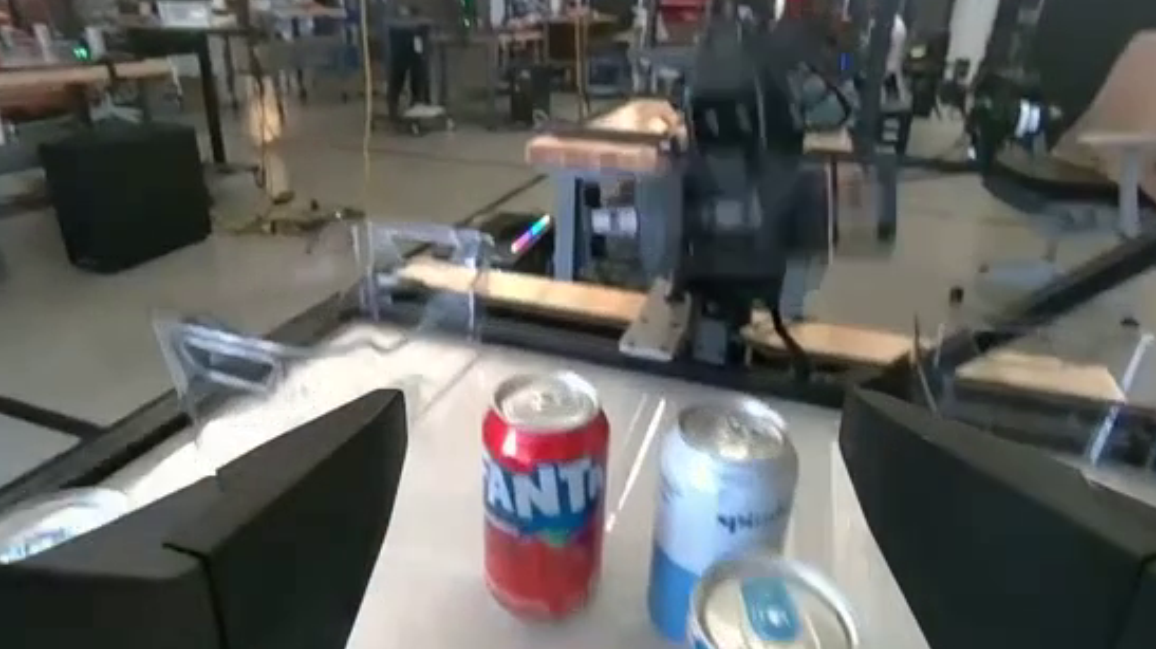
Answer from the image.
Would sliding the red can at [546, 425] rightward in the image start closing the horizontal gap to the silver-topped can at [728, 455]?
Yes
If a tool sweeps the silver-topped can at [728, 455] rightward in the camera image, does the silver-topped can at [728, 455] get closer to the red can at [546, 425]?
No
